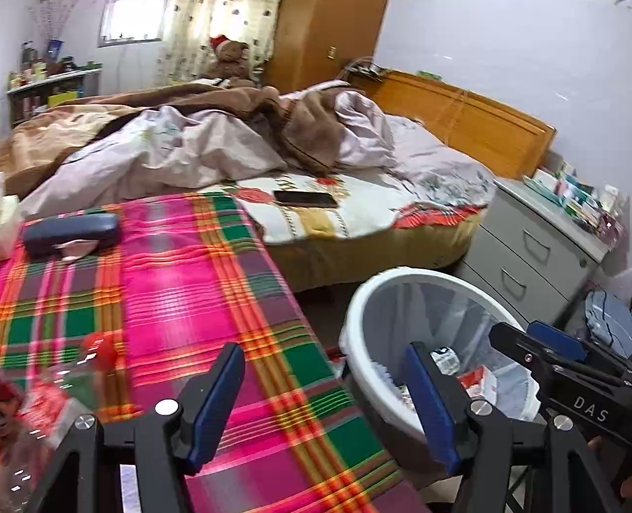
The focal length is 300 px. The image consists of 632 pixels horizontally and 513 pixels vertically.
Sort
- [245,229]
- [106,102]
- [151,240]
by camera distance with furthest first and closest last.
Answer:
[106,102] → [245,229] → [151,240]

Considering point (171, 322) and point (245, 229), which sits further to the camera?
point (245, 229)

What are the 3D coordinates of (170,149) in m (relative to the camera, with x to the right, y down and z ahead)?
(-0.336, -0.251, 0.613)

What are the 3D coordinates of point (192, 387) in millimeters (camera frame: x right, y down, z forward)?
(-39, 41, 83)

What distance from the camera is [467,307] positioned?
0.370 metres

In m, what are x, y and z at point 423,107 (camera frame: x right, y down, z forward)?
(0.557, -0.788, 1.379)

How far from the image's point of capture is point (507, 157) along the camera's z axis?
1.004 m

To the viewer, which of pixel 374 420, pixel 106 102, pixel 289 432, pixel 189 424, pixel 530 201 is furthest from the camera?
pixel 106 102

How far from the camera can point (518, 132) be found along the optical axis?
953 millimetres

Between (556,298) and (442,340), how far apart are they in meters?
0.519

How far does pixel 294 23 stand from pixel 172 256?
2.126 m

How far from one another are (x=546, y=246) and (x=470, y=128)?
748 millimetres

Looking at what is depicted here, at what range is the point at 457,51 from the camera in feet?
3.983

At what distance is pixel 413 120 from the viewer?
1441 millimetres

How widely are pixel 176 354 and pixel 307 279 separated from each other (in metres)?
0.488

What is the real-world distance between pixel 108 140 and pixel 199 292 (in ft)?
1.669

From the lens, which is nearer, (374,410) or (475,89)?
(374,410)

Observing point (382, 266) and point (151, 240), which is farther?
point (382, 266)

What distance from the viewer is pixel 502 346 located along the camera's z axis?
0.530 ft

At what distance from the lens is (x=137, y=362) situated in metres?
0.199

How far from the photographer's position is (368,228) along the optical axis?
2.342 ft

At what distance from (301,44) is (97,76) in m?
1.652

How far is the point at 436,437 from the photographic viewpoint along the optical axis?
7.1 cm
